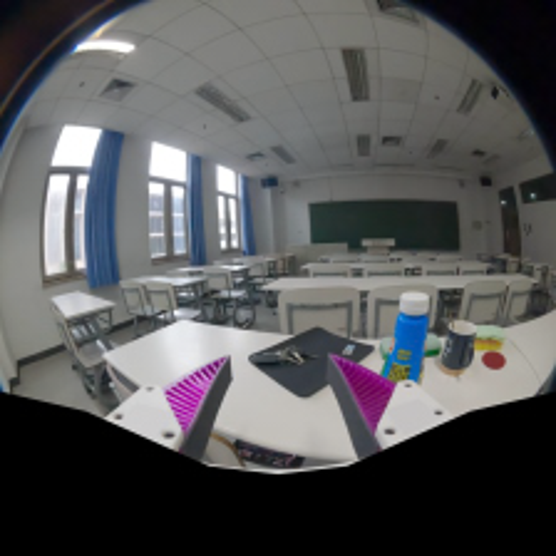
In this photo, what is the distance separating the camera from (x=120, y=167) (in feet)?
7.199

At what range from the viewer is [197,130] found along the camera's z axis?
2.657 meters

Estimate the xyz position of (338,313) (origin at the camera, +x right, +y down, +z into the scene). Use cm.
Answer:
(32.0, 19.5, 111.0)

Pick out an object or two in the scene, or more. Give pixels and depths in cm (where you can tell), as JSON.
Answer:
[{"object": "black flat case", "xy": [269, 358], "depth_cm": 48.5}, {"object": "pale table", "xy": [249, 410], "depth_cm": 33.3}, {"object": "dark cup", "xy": [460, 346]}, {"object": "clear water bottle", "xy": [410, 336]}]

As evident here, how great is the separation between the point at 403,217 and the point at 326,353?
595.0cm

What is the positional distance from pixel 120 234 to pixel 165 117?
70.33 inches

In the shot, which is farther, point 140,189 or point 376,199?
point 376,199

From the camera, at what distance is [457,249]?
4.595m

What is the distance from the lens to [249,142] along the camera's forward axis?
135.23 inches

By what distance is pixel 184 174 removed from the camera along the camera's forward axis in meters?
3.658

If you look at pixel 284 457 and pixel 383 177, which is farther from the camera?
pixel 383 177

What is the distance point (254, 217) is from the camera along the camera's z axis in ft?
20.125

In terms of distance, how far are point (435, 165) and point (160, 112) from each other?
19.790 feet

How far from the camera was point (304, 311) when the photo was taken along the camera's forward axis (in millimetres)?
1143

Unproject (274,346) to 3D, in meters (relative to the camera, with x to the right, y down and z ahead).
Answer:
(-0.011, 0.179, 0.545)

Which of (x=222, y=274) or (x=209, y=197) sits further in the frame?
(x=209, y=197)

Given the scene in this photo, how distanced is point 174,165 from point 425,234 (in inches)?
248.49

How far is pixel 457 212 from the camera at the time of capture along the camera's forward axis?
4.383m
